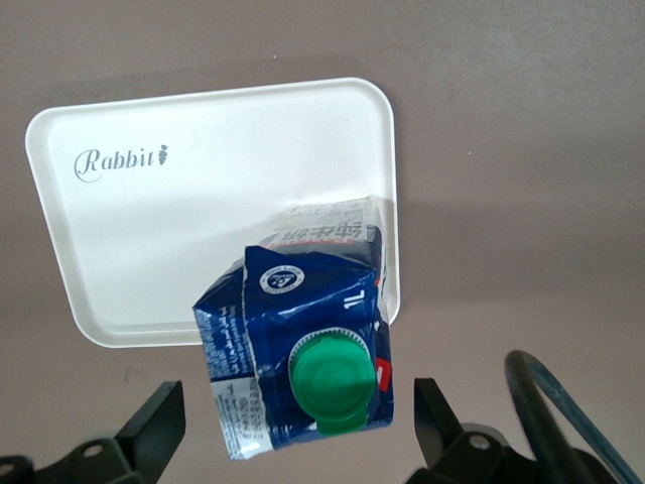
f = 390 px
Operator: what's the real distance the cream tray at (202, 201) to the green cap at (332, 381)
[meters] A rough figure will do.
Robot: Close to 0.24 meters.
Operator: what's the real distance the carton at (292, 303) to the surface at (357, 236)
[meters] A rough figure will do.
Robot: Close to 0.06 meters.
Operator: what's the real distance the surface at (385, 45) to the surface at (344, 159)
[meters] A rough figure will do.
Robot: Close to 0.09 meters.
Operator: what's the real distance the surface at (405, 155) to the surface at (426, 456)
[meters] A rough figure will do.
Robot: Close to 0.24 meters.
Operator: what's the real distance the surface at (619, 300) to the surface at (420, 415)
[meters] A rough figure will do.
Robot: Close to 0.30 meters.
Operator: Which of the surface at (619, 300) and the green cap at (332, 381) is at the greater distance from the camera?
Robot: My answer is the surface at (619, 300).
